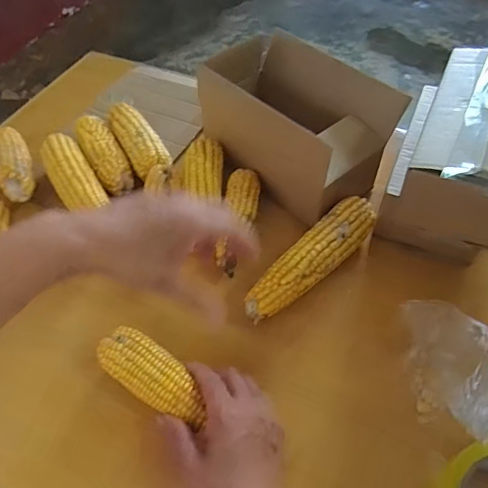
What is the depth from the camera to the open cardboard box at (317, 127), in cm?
53.8
